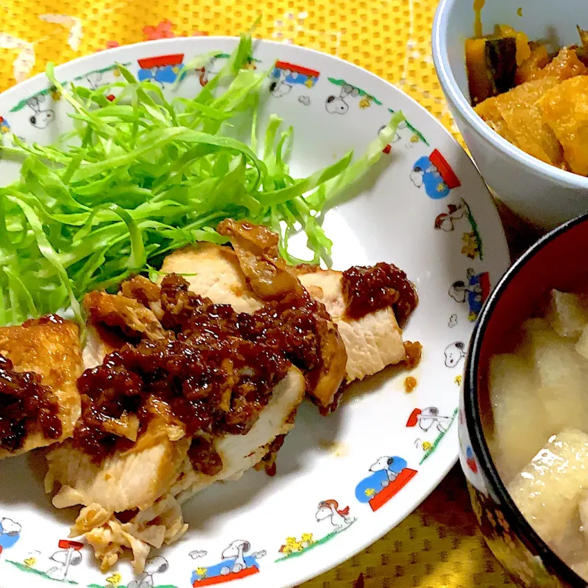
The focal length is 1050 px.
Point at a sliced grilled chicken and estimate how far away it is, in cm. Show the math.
Location: (320, 284)
Edges: (173, 252), (404, 352)
Size in pixels = √((404 - 173)² + (352 - 252)²) = 252 px
Real size ≈ 9.7 cm
Depth = focal length × real size / size in pixels = 1050 × 9.7 / 252 = 40.4 cm
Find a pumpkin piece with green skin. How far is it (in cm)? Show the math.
Location: (577, 120)
Edges: (571, 78), (586, 175)
Size in pixels = √((586 - 571)² + (175 - 78)²) = 98 px
Real size ≈ 3.4 cm
Depth = focal length × real size / size in pixels = 1050 × 3.4 / 98 = 36.4 cm
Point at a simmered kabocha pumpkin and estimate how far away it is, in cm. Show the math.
Location: (491, 66)
Edges: (479, 101), (495, 38)
Size in pixels = √((495 - 479)² + (101 - 38)²) = 65 px
Real size ≈ 2.4 cm
Depth = focal length × real size / size in pixels = 1050 × 2.4 / 65 = 38.8 cm
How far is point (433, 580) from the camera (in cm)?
35.9
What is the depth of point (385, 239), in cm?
42.4
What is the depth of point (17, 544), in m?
0.354
